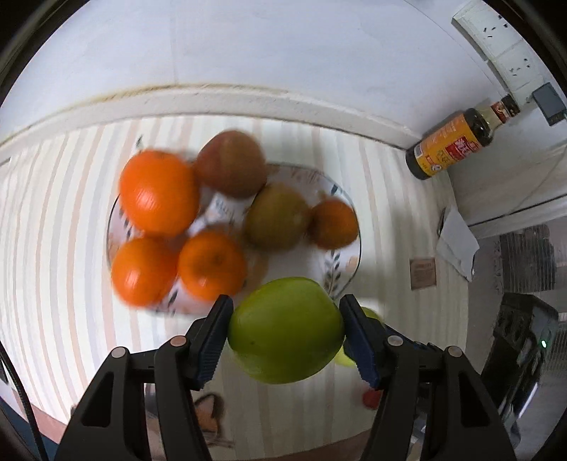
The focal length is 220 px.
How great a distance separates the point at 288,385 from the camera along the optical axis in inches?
8.84

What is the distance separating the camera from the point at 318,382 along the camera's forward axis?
23.4 centimetres

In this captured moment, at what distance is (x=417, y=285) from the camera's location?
0.997 feet

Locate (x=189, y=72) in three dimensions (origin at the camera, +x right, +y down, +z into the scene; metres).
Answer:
(-0.116, -0.206, 0.188)

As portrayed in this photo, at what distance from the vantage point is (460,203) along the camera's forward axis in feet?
1.300

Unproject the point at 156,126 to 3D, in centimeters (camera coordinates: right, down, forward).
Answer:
(-17.6, -15.8, 23.3)

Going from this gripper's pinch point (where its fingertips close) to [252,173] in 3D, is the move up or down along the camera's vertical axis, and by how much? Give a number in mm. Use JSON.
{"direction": "up", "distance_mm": 92}

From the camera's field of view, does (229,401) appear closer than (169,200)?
No

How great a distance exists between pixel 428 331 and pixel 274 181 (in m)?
0.355

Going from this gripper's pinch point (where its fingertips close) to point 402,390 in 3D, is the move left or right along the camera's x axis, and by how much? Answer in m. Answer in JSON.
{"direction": "right", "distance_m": 0.034}

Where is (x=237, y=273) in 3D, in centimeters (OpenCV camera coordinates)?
(-4.1, 2.8, 18.4)

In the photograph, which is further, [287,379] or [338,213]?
[338,213]

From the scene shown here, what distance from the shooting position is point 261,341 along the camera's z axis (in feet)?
0.281

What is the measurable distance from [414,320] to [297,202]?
0.910 feet

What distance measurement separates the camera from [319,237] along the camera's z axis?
8.50 inches

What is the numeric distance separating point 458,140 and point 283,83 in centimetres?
27.5

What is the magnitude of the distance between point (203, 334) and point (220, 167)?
0.131 metres

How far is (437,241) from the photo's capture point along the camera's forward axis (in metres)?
0.336

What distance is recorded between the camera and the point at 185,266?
0.555 ft

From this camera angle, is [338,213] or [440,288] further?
[440,288]

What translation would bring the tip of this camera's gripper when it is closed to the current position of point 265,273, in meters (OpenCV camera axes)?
(-0.020, 0.000, 0.104)

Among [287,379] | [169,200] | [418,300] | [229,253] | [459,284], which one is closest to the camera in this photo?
[287,379]

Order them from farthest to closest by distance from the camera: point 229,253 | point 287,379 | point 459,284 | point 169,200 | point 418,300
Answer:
point 459,284 > point 418,300 > point 229,253 > point 169,200 > point 287,379

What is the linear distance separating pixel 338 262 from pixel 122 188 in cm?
24.0

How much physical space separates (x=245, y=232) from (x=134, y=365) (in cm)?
15.8

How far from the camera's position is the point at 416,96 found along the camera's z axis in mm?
226

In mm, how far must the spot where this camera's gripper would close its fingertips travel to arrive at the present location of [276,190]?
98
